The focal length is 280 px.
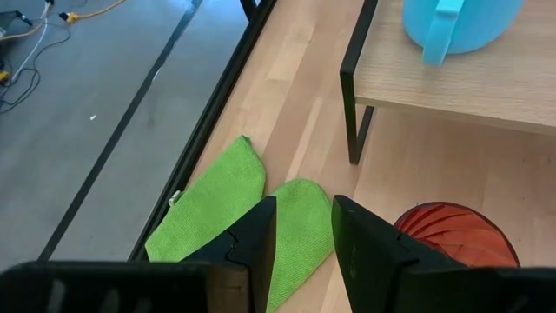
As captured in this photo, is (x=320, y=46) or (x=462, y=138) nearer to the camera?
(x=462, y=138)

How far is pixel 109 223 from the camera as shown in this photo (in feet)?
5.111

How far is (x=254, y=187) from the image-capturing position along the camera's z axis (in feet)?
1.272

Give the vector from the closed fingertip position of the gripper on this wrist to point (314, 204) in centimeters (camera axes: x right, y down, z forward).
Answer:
(3.4, 3.9, 25.0)

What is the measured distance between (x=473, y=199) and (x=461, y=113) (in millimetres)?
160

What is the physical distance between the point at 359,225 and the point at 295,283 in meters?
0.283

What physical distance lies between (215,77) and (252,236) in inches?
75.10

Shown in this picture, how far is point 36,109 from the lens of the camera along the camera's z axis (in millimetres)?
2169

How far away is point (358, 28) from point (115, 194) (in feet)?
5.767

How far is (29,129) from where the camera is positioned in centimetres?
208.2

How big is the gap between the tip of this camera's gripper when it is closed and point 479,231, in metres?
0.201

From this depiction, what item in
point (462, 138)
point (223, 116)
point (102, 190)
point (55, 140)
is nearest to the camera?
point (462, 138)

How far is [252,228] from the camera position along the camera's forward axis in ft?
0.246

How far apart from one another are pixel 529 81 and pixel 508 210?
0.166 meters

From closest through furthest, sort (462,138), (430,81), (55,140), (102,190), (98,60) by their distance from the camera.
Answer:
(430,81) → (462,138) → (102,190) → (55,140) → (98,60)

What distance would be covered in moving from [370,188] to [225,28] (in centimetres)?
203.6

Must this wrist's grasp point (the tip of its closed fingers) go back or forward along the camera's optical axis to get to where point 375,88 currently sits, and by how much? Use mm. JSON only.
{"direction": "forward", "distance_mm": 140}

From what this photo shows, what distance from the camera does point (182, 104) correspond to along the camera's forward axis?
5.934ft

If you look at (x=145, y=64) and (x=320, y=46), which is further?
(x=145, y=64)

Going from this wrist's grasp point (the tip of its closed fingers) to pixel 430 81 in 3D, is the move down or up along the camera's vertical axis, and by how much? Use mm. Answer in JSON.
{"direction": "up", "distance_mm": 86}

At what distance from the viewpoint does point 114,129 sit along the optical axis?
1.861 metres

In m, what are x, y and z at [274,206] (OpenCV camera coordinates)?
(-0.002, 0.015, 0.092)

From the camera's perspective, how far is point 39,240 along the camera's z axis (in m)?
1.624

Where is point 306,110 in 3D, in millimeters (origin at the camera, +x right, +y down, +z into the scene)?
(40, -76, 440)

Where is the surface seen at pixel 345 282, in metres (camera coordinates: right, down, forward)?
(0.021, 0.039, 0.090)

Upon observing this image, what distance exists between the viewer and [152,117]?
1824mm
